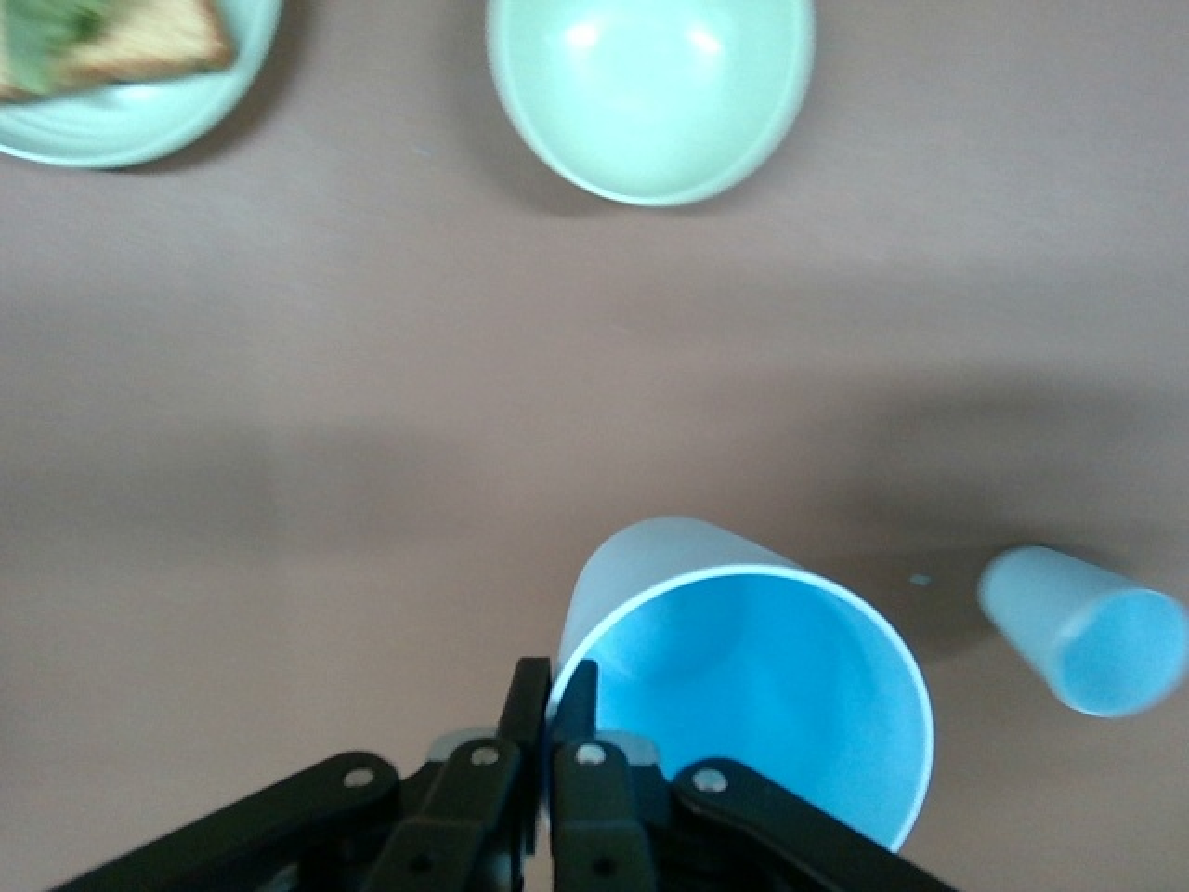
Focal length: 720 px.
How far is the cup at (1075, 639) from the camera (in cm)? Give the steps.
Real size ≈ 7.2 cm
Opposite edges: (1053, 691), (1107, 570)
Size in pixels = √((1107 - 1053)² + (691 - 570)²) = 133 px
Distance from the camera = focal length × real size / size in pixels = 720 × 7.2 / 133 = 39.0 cm
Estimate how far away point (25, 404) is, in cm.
37.9
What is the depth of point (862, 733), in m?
0.159
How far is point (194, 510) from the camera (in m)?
0.401
